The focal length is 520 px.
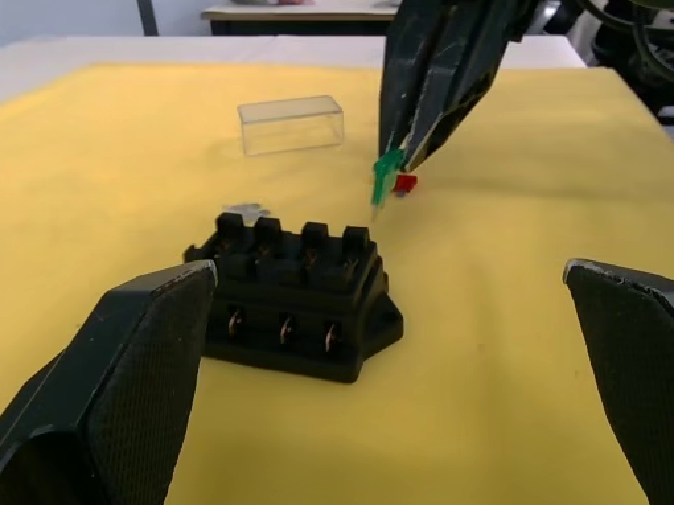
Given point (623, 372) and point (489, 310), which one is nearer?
point (623, 372)

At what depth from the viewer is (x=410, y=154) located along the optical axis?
0.148 meters

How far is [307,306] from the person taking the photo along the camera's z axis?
0.161 m

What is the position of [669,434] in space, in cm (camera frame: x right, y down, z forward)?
(4.6, 2.5, 7.1)

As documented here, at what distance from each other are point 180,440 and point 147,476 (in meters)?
0.012

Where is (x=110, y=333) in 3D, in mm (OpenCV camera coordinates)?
(-30, 11, 69)

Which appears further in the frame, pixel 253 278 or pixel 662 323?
pixel 253 278

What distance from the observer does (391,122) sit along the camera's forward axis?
0.485ft

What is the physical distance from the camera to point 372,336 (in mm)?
169

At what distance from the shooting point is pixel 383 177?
0.155 meters

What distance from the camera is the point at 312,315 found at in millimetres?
161

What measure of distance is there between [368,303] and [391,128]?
55 millimetres

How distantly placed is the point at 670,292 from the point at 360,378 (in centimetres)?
10.9

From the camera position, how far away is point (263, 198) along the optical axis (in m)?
0.272

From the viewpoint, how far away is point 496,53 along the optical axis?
0.500 feet

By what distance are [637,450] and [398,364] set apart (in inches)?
3.79

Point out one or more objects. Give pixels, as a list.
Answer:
- red fuse (405, 184)
- clear cover (290, 124)

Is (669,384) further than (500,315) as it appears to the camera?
No
